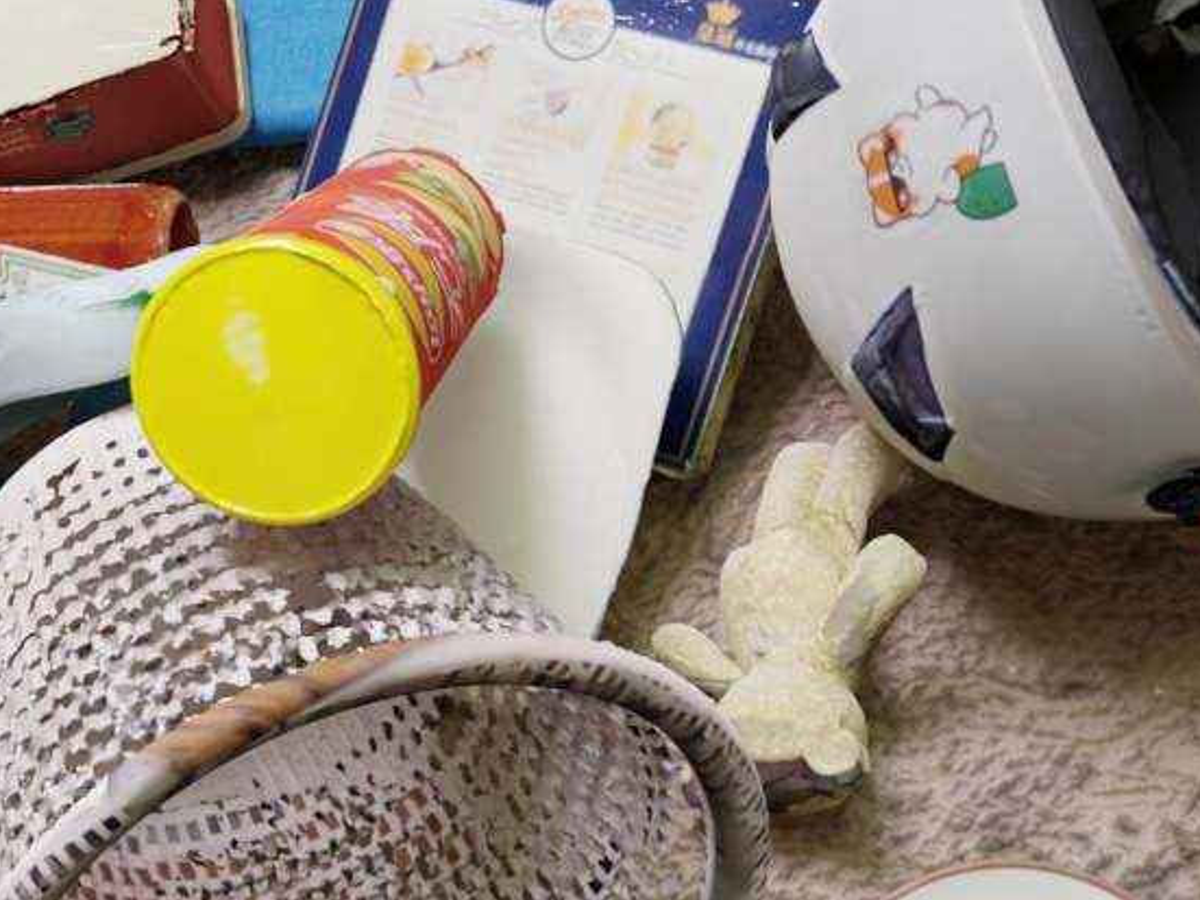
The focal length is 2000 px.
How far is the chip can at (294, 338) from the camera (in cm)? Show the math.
Edge pixels: (144, 436), (504, 224)
Actual size across the line of sight: about 12.1 cm
Size in the image = sqrt((504 - 144)^2 + (436 - 224)^2) = 418 px
Distance = focal length * actual size / size in the image = 2000 * 12.1 / 418 = 57.9 cm
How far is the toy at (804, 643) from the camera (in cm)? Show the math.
Edge pixels: (863, 426), (775, 810)
Actual size across the line of sight: about 13.1 cm
Size in the image = sqrt((863 - 775)^2 + (810 - 426)^2) = 394 px
Distance = focal length * actual size / size in the image = 2000 * 13.1 / 394 = 66.5 cm
